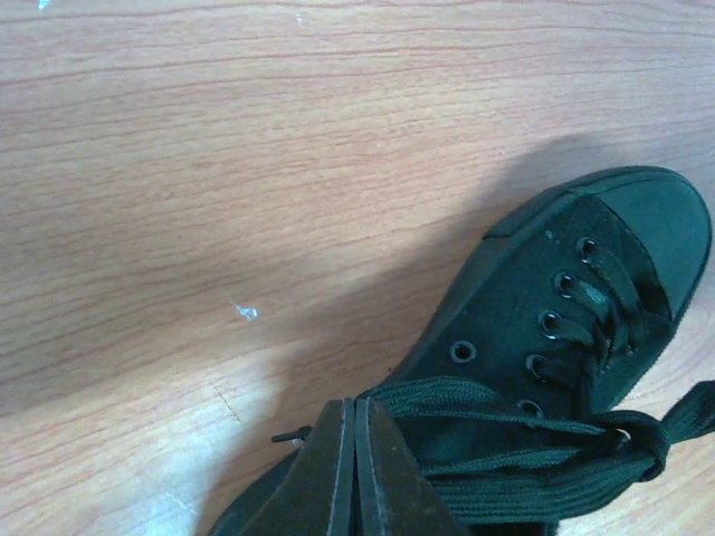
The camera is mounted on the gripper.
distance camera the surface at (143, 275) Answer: 14.4 cm or so.
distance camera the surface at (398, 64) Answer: 18.1 cm or so.
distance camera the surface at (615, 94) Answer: 22.5 cm or so.
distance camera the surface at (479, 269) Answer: 16.8 cm or so.
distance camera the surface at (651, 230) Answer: 16.5 cm or so.
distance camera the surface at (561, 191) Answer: 17.4 cm or so.
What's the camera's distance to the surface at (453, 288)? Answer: I'd estimate 17.6 cm.
